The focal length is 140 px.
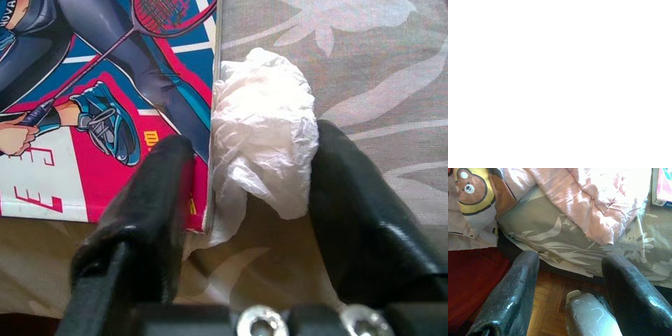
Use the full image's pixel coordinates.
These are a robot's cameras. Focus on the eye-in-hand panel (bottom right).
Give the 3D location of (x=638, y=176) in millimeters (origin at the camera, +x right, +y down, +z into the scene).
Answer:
(141, -136, 251)

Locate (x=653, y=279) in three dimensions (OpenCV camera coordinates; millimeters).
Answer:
(244, 70, 360)

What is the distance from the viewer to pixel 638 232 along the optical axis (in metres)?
0.260

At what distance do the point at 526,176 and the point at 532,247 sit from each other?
0.643 feet

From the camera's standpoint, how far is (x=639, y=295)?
0.059 metres

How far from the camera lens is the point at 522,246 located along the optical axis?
0.407m

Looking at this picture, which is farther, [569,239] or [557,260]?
[557,260]

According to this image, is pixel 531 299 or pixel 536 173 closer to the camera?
pixel 531 299

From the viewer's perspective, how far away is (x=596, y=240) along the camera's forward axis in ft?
0.845

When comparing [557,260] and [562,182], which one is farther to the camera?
[557,260]

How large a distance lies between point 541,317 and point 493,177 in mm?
555

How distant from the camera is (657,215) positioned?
0.861 ft

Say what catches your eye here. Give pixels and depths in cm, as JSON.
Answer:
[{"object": "wood floor", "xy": [549, 308], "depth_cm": 61.9}]

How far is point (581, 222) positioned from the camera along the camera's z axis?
0.258 m

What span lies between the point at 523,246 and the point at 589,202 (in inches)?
9.27

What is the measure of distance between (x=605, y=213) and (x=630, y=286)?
7.92 inches

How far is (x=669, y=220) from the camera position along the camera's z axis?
0.260 m

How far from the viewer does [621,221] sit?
23.7cm
